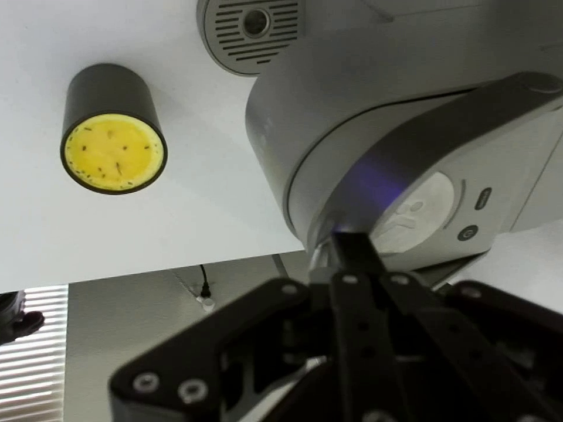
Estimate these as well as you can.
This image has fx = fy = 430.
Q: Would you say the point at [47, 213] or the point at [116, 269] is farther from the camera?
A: The point at [116, 269] sits farther back.
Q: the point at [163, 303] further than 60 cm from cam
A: Yep
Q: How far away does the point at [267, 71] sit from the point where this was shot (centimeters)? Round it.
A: 25 cm.
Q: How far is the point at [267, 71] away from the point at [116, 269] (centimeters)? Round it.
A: Approximately 46 cm.
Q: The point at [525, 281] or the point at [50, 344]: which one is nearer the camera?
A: It's the point at [525, 281].
